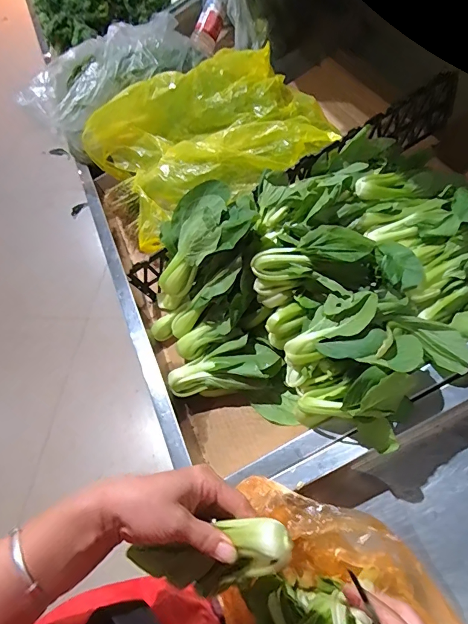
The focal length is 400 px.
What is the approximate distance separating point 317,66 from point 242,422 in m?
0.724

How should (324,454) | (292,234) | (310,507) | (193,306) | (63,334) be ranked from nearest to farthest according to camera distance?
(310,507), (324,454), (292,234), (193,306), (63,334)

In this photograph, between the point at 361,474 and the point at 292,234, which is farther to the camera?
the point at 292,234

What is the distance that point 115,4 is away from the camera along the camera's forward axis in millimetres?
1030

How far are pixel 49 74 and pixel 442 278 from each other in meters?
0.805

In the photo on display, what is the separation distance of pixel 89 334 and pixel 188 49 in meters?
1.046

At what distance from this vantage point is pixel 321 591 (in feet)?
1.504

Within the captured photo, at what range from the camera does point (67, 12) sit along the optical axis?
104.7 cm

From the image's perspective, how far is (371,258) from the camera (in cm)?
51.7

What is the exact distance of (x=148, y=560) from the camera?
35.8cm

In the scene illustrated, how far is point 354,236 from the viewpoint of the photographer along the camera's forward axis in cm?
53.8

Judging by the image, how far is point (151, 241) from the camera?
70.6 centimetres

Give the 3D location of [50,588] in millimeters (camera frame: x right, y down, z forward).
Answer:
(-138, 208, 301)

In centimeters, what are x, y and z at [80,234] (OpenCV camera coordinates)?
(-68.6, -34.6, 178.6)

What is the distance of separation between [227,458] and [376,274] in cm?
32.8

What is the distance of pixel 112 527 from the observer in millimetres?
315

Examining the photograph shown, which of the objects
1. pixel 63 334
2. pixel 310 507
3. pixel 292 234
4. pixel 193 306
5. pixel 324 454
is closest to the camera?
pixel 310 507

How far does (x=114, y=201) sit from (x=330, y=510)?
0.634 m

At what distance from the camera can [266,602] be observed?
0.411 meters

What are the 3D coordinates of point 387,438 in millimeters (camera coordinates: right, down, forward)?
(173, 142, 450)

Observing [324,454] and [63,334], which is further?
[63,334]

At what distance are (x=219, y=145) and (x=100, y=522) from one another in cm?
56.2

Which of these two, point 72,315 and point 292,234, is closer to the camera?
point 292,234
